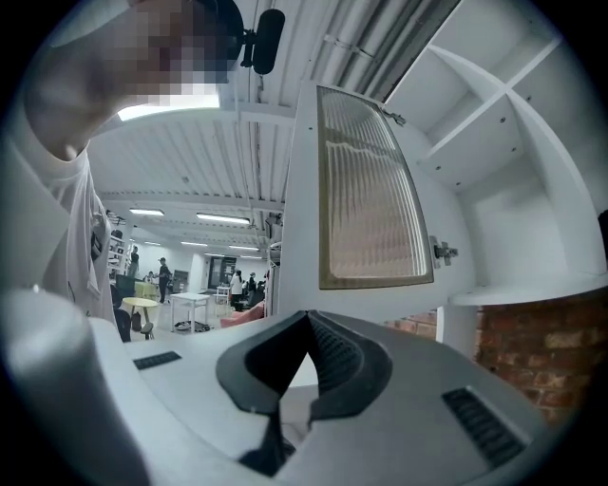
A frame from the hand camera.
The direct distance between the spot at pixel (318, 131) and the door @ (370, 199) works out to 16.6 cm.
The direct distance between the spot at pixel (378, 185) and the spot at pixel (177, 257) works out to 475.4 cm.
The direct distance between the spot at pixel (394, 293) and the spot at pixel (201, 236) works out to 432.6 cm.
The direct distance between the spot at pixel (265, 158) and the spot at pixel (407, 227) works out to 210.5 cm.
